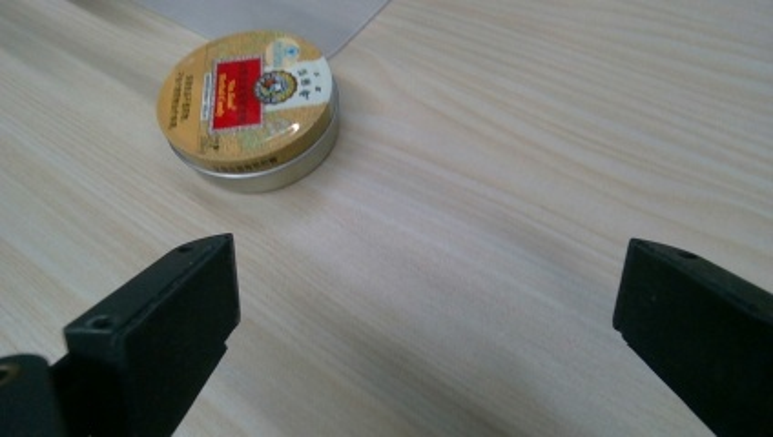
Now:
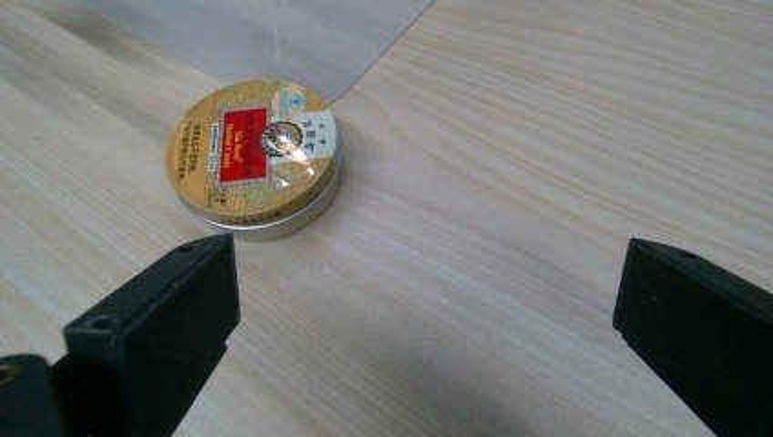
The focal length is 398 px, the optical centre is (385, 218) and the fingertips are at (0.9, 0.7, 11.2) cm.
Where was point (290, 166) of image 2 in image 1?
[285, 113]
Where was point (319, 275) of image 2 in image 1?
[318, 226]
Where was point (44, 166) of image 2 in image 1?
[34, 125]
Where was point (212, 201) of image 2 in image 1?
[205, 147]
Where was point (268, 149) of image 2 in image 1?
[262, 97]
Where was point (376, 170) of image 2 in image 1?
[374, 123]
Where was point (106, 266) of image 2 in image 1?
[99, 221]
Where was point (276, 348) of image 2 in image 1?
[273, 297]
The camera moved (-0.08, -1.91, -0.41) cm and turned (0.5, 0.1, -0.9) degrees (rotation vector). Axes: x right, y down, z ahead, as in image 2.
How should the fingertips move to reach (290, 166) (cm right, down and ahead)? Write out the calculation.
In image 1: (285, 113)
Lens distortion: small
Without the rotation = (285, 113) rotated by (-0.5, -0.1, 0.9) degrees = (286, 115)
Disparity in y = 115 - 166 = -51 px
Pixels from centre = 115 - 218 = -103 px
Depth = (focal length · move down - pixels from centre · move ahead) / disparity = (398 · (-1.91) - (-103) · (-0.41)) / (-51) = (-760.18 - 42.23) / (-51) = -802.41 / (-51) = 15.7 cm
Right of the camera = (x - centre x) · depth / focal length = (290 - 385) · 15.7 / 398 = -3.7 cm
Down from the camera = (y - centre y) · depth / focal length = (166 - 218) · 15.7 / 398 = -2.1 cm
From the fingertips = (right, down, depth) - fingertips = (-3.7, -2.1, 15.7) - (0.9, 0.7, 11.2) = (-4.6, -2.8, 4.5) cm
Between the fingers? no
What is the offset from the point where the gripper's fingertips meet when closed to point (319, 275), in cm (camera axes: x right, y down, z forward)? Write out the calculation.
In image 1: (318, 226)
Lens distortion: small
Without the rotation = (318, 226) rotated by (-0.5, -0.1, 0.9) degrees = (317, 228)
Disparity in y = 228 - 275 = -47 px
Pixels from centre = 228 - 218 = 10 px
Depth = (focal length · move down - pixels from centre · move ahead) / disparity = (398 · (-1.91) - 10 · (-0.41)) / (-47) = (-760.18 - (-4.1)) / (-47) = -756.08 / (-47) = 16.1 cm
Right of the camera = (x - centre x) · depth / focal length = (319 - 385) · 16.1 / 398 = -2.7 cm
Down from the camera = (y - centre y) · depth / focal length = (275 - 218) · 16.1 / 398 = 2.3 cm
From the fingertips = (right, down, depth) - fingertips = (-2.7, 2.3, 16.1) - (0.9, 0.7, 11.2) = (-3.6, 1.6, 4.9) cm
Between the fingers? no
